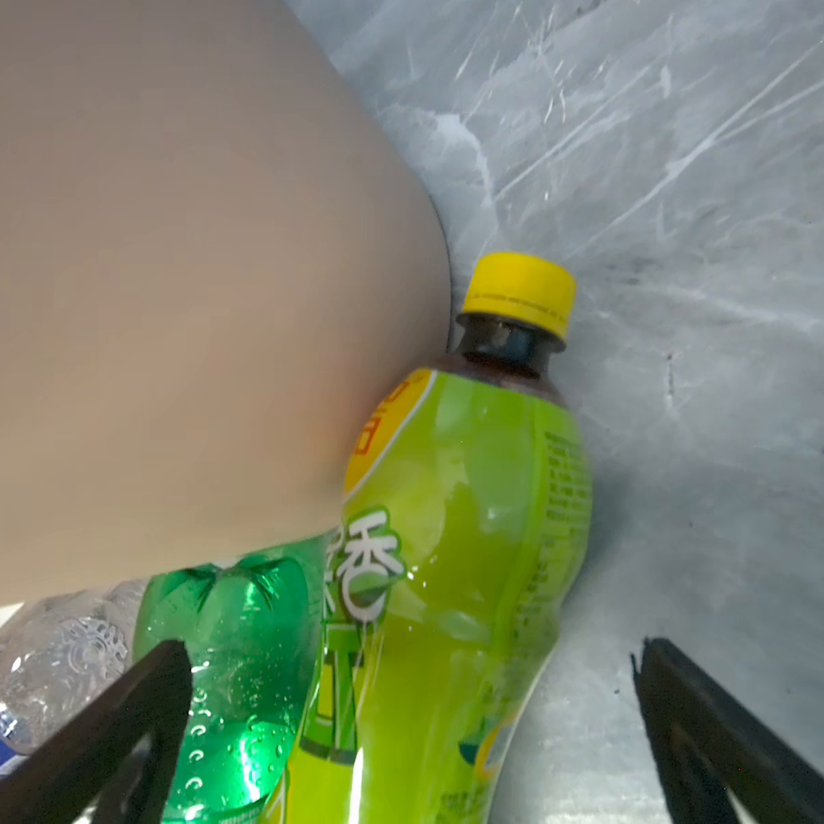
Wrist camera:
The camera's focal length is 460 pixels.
The TCP, moving up or down in the tool frame to center on the yellow-green bottle at [452, 543], needs to go 1.3 centimetres up.
To be in line with the yellow-green bottle at [452, 543], the fingertips should slide 1.0 centimetres to the right.
The yellow-green bottle at [452, 543] lies ahead of the gripper tips, along the gripper axis, by 1.9 centimetres.
